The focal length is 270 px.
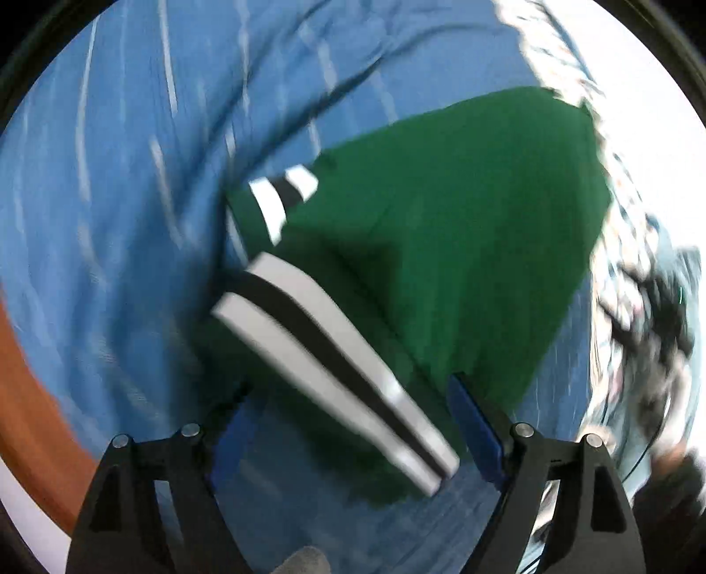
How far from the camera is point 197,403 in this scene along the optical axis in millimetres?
122

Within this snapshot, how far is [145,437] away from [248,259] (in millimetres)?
121

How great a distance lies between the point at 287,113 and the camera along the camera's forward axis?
5.23 inches

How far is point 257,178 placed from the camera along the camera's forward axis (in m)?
0.135

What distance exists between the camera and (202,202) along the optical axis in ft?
0.380

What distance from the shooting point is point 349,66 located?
14.4cm

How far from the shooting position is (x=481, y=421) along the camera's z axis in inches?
3.06

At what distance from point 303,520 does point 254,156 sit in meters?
0.250

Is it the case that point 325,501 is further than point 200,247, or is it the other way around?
point 325,501

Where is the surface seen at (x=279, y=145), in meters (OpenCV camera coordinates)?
(-0.045, -0.091, 0.138)

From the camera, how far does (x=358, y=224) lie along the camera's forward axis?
15.0 cm

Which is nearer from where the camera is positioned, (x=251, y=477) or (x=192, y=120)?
(x=192, y=120)

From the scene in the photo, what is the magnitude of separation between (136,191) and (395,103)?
18.7 cm

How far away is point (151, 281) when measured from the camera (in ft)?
0.346

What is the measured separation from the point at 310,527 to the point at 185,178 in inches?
9.97

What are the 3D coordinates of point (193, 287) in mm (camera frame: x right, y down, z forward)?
(-80, -6, 117)

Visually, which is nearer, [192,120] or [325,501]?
[192,120]

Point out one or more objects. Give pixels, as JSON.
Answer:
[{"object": "blue striped bedspread", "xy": [132, 176]}, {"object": "white-and-black striped hem", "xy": [335, 358]}, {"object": "green jacket", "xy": [463, 230]}]
